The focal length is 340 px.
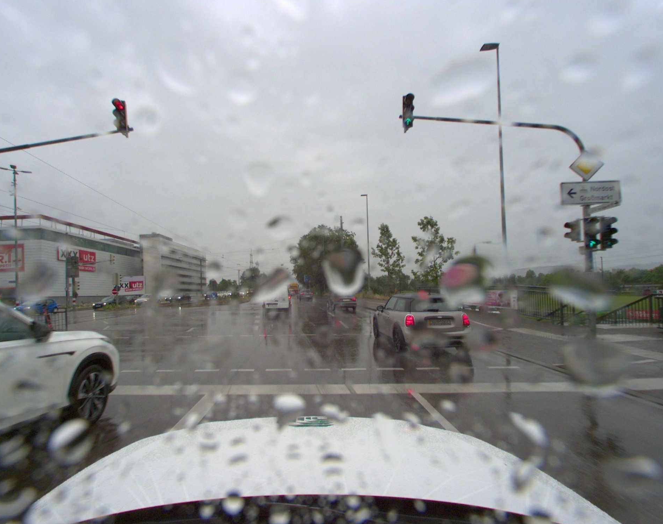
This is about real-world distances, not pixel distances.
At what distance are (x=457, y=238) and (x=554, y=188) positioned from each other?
16.9 m

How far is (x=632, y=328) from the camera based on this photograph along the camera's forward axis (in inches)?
434

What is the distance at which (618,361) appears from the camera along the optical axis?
7.06 meters

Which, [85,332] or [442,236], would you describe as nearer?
[85,332]

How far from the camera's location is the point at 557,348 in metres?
8.51

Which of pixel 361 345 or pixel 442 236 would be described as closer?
pixel 361 345

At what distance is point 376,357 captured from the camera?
7.58 m

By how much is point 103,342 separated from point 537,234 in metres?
10.8

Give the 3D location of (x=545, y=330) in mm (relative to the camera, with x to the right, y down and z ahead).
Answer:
(6661, 2158, 11262)

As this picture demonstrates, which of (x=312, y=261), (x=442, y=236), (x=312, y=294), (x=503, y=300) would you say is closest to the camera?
(x=503, y=300)

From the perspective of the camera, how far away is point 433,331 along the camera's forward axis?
7.46 meters

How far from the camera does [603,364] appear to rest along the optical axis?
6.75 meters

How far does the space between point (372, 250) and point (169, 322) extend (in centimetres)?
2519

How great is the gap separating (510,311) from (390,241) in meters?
21.8

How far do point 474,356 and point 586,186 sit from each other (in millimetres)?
5719

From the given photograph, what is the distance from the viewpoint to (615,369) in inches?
249

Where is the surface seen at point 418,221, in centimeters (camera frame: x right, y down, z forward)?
(675, -305, 2791)

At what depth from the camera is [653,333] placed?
9969 millimetres

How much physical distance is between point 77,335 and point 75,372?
449 mm

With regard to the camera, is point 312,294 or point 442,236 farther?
point 312,294

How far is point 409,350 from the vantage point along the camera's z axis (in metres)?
7.51

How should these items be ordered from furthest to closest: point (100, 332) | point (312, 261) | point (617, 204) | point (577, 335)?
point (312, 261), point (577, 335), point (617, 204), point (100, 332)

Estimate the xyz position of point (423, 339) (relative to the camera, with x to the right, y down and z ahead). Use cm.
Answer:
(193, 165, 743)
